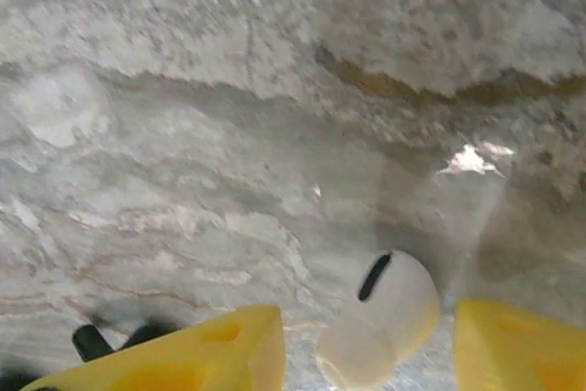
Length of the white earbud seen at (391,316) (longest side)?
Around 24 mm
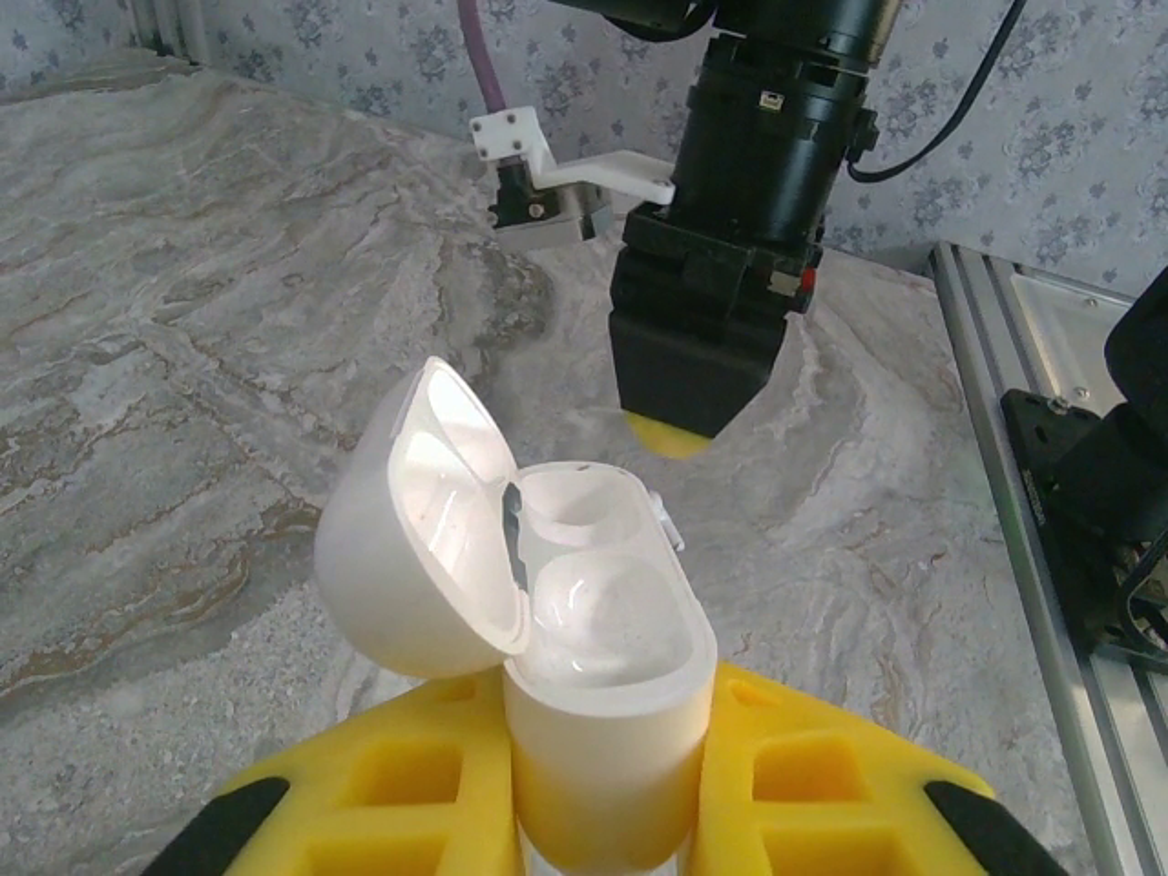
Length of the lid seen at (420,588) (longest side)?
Around 33 mm
